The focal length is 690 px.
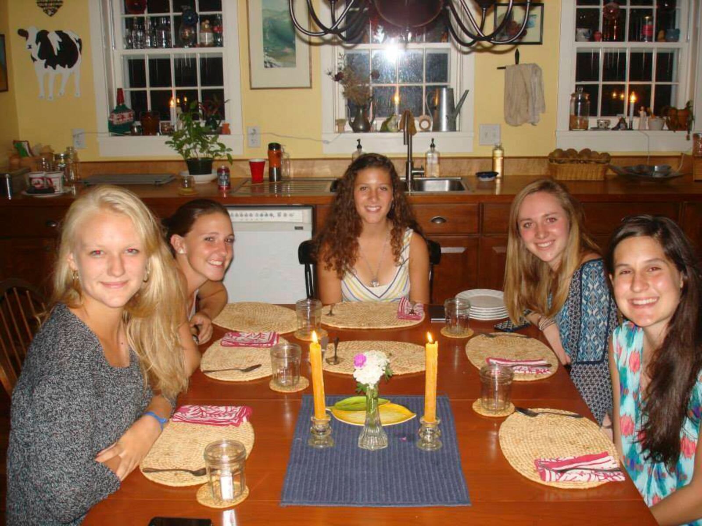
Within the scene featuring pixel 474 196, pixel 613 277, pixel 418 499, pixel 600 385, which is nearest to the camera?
pixel 418 499

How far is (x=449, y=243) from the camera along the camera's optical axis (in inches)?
152

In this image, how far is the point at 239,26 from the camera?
4285mm

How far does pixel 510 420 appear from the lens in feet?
5.23

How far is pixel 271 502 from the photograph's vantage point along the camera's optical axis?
1308mm

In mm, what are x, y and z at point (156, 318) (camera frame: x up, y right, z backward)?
(-144, -503, -1792)

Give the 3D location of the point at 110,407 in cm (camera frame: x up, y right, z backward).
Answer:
(-33, -54, -157)

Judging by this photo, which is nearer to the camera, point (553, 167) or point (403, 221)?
point (403, 221)

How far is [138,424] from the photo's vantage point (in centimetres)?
153

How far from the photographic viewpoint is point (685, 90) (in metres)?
4.43

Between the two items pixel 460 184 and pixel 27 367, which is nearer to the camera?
pixel 27 367

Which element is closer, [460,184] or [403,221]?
[403,221]

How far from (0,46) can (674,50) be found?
4234 millimetres

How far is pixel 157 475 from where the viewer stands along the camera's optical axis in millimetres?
1391

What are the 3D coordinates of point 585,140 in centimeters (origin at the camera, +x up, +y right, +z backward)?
(78, 148, -438)

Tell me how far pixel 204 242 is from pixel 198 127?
6.89ft

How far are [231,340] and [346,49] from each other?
2.79m

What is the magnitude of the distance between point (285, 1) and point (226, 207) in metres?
1.37

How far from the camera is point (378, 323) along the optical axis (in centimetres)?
226

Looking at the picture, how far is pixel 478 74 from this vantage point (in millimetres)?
4332

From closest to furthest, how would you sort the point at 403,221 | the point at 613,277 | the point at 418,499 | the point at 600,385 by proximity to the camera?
1. the point at 418,499
2. the point at 613,277
3. the point at 600,385
4. the point at 403,221

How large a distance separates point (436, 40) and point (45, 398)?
12.0 ft

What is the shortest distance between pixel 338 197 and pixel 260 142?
1.73 meters
